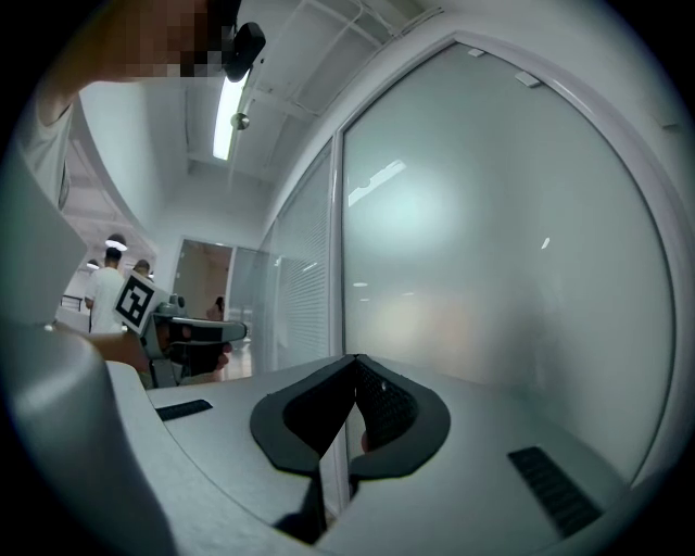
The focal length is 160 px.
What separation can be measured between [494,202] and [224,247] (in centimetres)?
303.2

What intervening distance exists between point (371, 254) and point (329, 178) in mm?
567

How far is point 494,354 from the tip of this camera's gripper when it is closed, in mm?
361

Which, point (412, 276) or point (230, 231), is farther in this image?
point (230, 231)

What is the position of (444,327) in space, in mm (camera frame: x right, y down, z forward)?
(224, 128, 357)

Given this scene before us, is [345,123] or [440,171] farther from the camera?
[345,123]

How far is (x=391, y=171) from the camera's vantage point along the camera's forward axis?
1.817 ft

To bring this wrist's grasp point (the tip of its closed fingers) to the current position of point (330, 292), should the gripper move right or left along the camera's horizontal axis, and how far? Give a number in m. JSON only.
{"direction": "left", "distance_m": 0.079}

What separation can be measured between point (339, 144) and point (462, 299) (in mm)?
1073

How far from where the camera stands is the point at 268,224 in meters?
2.16

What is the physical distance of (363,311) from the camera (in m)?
0.57

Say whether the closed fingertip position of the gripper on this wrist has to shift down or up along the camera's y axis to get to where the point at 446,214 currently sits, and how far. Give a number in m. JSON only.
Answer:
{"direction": "up", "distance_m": 0.212}

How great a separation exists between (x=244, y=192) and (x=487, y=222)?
11.485 feet

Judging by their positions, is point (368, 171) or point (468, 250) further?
point (368, 171)

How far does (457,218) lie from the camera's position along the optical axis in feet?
1.19

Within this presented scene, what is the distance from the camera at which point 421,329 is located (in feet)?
1.32

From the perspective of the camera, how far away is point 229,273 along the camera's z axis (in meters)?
2.13

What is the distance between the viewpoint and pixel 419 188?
456 millimetres

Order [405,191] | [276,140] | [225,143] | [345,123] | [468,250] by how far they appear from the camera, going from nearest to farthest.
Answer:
[468,250] → [405,191] → [345,123] → [225,143] → [276,140]

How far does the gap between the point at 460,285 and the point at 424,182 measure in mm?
326

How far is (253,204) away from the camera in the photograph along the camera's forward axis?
8.602 ft

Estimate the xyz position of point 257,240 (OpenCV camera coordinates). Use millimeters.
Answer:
(-1593, -578, 2532)

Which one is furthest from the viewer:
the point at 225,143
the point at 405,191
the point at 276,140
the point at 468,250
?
the point at 276,140

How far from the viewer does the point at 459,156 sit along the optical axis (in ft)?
1.17

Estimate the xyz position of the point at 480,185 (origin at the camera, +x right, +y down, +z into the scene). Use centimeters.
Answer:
(31.9, -22.2, 31.7)

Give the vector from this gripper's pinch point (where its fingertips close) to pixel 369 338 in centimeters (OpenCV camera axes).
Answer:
(6.7, 16.3, 42.7)

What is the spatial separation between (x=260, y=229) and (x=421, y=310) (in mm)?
2958
